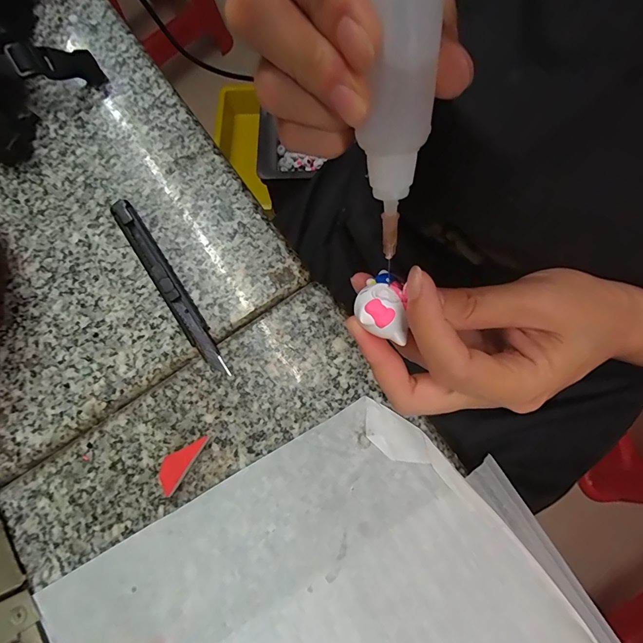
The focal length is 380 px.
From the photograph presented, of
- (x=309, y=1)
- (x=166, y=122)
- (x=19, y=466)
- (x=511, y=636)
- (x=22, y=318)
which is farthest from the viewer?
(x=166, y=122)

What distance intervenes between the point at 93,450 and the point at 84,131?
0.252 meters

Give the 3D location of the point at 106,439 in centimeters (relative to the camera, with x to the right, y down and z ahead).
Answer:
(-13.3, 7.3, 23.6)

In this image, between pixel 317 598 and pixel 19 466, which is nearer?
pixel 317 598

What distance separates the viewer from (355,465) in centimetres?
22.3

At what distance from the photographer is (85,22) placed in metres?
0.349

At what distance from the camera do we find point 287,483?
222 mm

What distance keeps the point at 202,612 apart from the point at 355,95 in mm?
255

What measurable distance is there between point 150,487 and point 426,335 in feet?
0.627

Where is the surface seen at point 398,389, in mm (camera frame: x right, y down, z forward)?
(33, 29, 163)

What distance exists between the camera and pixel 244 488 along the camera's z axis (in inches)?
8.74

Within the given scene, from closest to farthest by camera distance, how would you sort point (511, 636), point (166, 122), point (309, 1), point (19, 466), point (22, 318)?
point (309, 1)
point (511, 636)
point (19, 466)
point (22, 318)
point (166, 122)

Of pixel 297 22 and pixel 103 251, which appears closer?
pixel 297 22

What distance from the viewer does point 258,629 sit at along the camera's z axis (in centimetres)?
20.2

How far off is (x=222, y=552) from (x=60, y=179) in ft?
0.971

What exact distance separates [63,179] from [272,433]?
0.258m

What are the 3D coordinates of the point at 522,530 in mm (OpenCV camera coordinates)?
(111, 115, 210)

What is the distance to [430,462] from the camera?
0.710 feet

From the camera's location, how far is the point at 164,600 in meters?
0.208

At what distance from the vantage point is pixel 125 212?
0.899ft

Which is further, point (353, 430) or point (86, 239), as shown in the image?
point (86, 239)

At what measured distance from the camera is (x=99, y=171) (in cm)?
30.0

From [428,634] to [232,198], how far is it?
0.970ft
